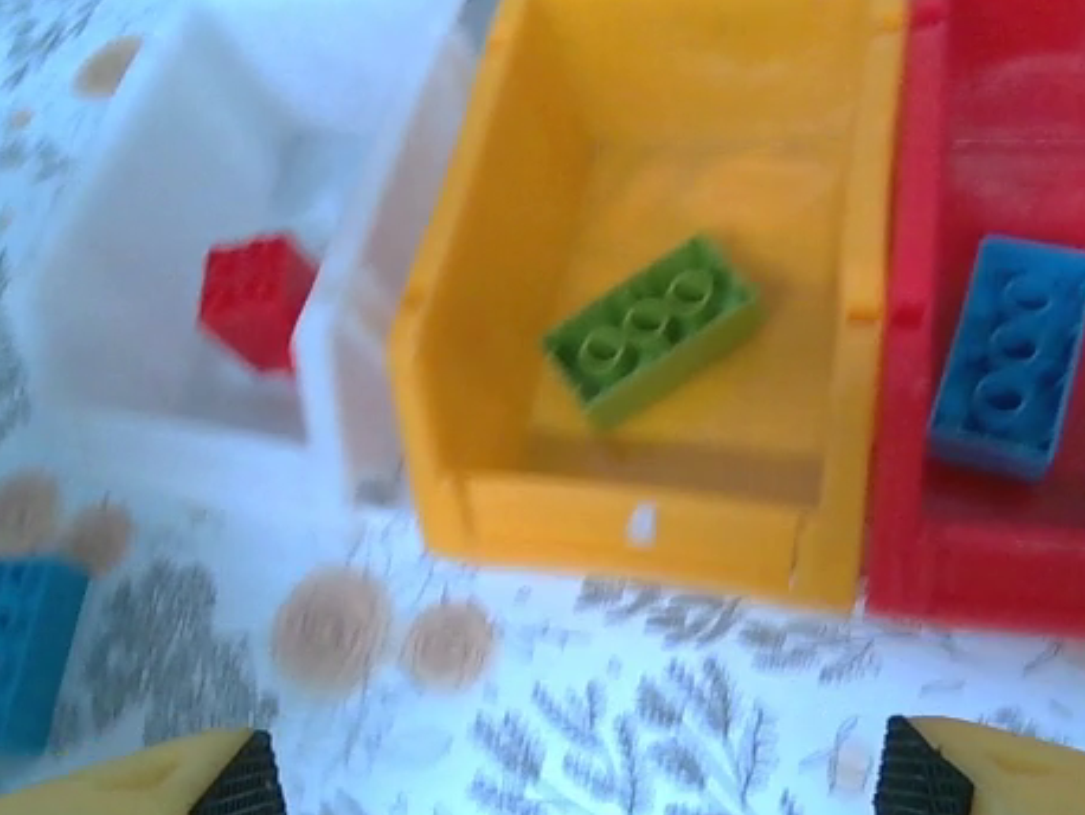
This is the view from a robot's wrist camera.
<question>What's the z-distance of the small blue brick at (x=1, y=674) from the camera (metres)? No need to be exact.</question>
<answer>0.29m</answer>
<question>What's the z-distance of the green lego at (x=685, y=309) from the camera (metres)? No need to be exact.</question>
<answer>0.28m</answer>
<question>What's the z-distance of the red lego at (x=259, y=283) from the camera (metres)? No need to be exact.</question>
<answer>0.31m</answer>
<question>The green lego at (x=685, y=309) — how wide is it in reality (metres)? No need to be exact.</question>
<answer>0.04m</answer>
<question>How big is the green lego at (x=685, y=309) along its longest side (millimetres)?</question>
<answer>61mm</answer>
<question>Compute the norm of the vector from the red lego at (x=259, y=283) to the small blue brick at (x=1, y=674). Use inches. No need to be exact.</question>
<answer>6in</answer>
